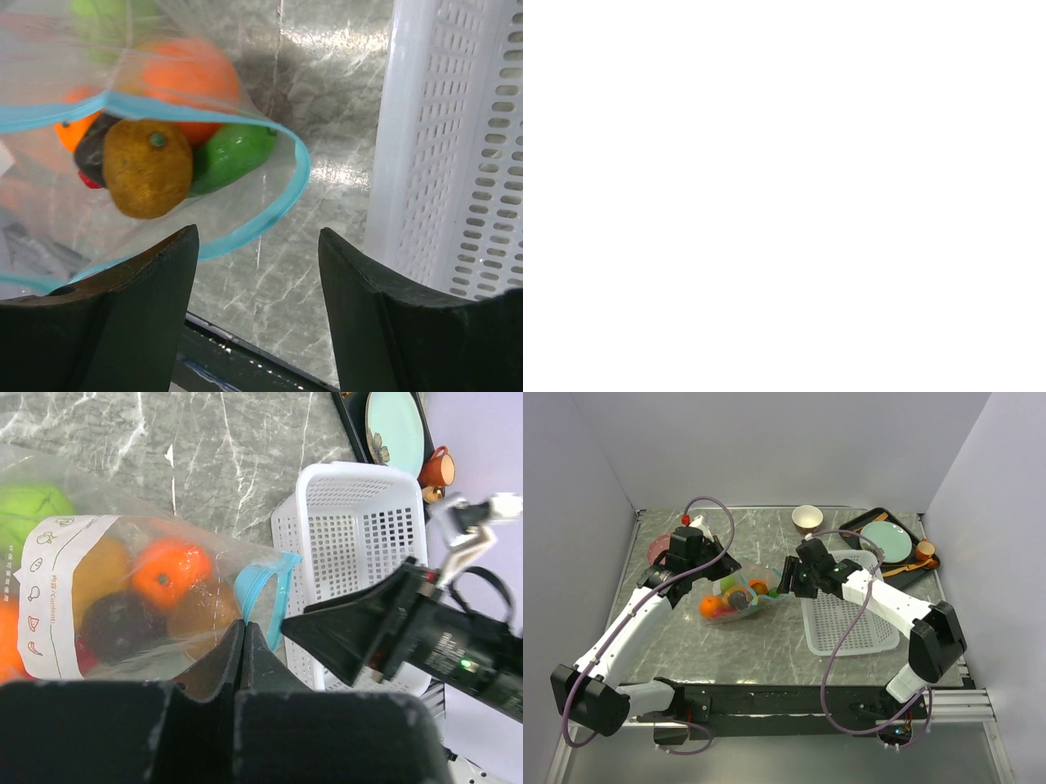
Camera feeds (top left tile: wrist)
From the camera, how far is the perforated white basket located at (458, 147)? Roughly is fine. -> 8 inches
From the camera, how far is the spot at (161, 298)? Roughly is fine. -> 4 inches
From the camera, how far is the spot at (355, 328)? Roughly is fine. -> 3 inches
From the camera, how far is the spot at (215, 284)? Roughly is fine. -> 15 inches
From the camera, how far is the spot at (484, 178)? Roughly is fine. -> 8 inches
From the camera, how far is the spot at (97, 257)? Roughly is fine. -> 19 inches
